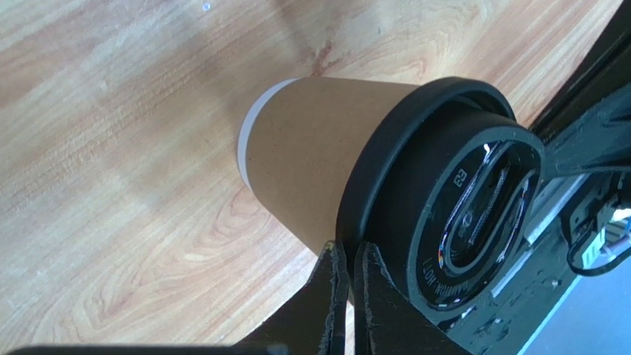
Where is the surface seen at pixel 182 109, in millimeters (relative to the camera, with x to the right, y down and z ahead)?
(-52, -26, 202)

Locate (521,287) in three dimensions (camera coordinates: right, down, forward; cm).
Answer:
(18.0, 9.6, 42.4)

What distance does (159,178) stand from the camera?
206 mm

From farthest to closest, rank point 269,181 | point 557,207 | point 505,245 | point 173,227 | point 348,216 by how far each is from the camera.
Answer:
point 557,207 > point 173,227 > point 269,181 > point 505,245 > point 348,216

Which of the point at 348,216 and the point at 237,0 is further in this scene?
the point at 237,0

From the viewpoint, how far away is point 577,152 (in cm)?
17.3

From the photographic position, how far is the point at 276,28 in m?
0.216

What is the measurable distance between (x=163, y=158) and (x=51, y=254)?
53 millimetres

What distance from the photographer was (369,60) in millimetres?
251

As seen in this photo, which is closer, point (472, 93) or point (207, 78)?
point (472, 93)

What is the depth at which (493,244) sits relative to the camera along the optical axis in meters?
0.165

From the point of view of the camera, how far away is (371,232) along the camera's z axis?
0.143m

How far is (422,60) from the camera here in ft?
0.896

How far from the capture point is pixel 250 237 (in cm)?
24.1

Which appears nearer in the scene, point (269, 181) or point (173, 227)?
point (269, 181)

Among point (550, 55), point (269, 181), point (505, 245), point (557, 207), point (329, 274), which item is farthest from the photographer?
point (557, 207)

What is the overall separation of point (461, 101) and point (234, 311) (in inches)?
6.11

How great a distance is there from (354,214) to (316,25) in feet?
0.383

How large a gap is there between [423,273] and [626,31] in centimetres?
9.8

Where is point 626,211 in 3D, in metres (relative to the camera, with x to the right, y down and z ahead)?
(0.334, 0.037, 0.513)

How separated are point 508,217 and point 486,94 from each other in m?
0.042

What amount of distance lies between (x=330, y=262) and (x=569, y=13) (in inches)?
12.50

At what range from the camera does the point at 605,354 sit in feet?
2.116
